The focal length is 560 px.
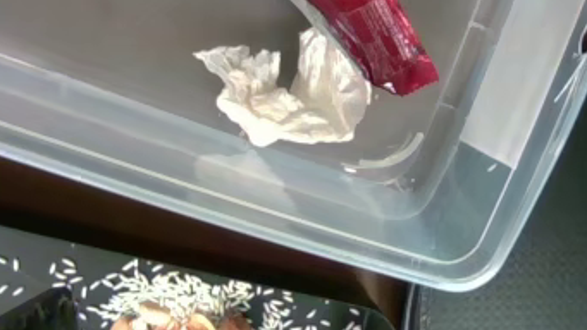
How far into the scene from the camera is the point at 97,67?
29.9cm

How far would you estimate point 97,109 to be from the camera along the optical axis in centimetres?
29.8

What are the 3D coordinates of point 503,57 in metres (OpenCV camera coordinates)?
(0.106, -0.054, 0.268)

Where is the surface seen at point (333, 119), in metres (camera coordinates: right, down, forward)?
(0.020, -0.022, 0.271)

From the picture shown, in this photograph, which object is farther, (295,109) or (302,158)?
(302,158)

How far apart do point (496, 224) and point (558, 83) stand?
61 millimetres

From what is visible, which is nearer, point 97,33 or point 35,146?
point 35,146

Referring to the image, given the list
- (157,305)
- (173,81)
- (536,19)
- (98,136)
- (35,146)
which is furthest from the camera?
(157,305)

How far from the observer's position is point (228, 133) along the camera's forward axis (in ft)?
1.005

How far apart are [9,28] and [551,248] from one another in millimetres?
323

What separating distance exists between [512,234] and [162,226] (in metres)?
0.189

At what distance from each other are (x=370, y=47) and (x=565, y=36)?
86 mm

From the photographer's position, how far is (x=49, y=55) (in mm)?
298

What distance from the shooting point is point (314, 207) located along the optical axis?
0.947 ft

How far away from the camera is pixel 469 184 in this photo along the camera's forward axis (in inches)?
10.11

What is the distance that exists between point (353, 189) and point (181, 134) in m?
0.096

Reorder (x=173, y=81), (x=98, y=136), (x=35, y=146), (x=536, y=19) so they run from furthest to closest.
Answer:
(x=173, y=81) → (x=98, y=136) → (x=536, y=19) → (x=35, y=146)

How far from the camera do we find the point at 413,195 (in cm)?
31.3

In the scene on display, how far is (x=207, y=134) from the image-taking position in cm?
30.5

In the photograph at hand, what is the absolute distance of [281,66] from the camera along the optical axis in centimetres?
29.8

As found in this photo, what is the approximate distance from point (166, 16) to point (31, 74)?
74 millimetres

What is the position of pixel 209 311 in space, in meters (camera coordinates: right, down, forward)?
(-0.046, 0.081, 0.325)

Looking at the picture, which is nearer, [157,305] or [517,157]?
[517,157]
